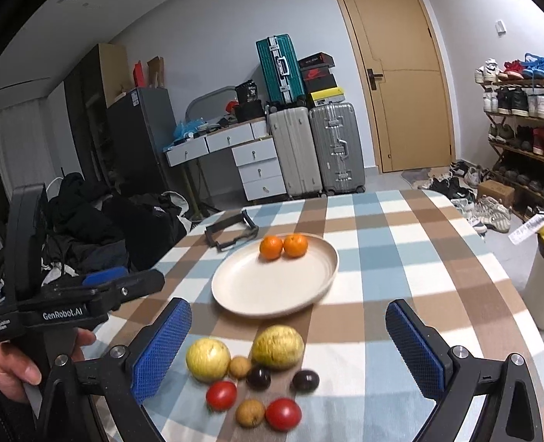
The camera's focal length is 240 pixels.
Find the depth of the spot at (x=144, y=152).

Approx. 6.3ft

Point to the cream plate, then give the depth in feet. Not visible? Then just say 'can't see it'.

(x=274, y=289), 1.1ft

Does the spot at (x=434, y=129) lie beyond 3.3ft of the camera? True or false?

True

